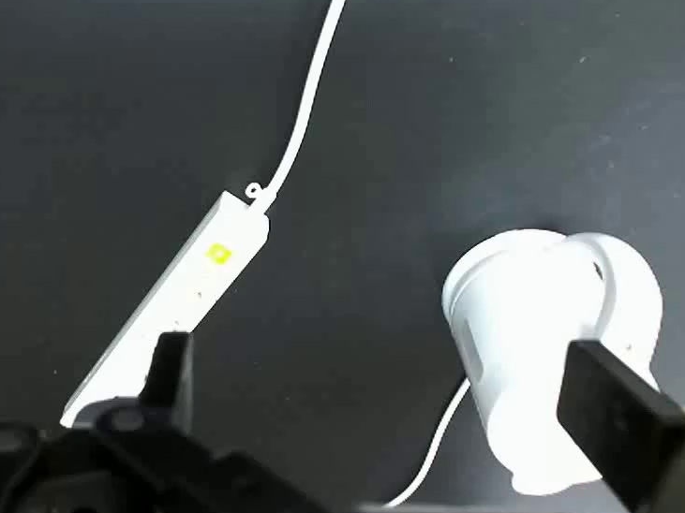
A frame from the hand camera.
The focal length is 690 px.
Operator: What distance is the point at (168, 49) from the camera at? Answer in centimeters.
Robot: Approx. 53.4 centimeters
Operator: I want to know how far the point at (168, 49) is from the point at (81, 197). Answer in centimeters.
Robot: Approx. 16.1 centimeters
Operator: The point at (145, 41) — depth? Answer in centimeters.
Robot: Approx. 53.0 centimeters
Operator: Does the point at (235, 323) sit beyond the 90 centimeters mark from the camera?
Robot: No
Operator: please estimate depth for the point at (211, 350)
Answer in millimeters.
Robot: Approx. 702 millimeters
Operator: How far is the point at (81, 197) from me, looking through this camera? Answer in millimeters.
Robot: Approx. 600 millimeters
